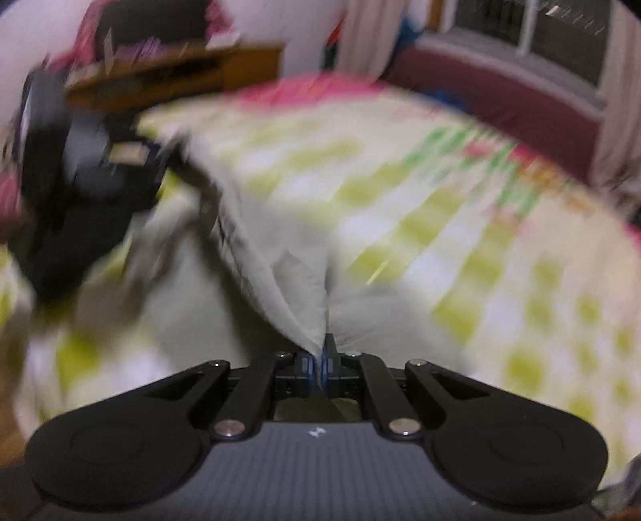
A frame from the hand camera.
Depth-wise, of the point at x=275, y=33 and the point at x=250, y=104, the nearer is the point at x=250, y=104.
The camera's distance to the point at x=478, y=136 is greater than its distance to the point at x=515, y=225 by 34.0 cm.
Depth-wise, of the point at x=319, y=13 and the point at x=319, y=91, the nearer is the point at x=319, y=91.
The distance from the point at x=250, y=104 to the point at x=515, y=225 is 71.2 cm.
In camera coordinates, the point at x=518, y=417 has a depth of 4.8 cm.
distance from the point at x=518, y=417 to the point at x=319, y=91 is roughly 101.3 cm
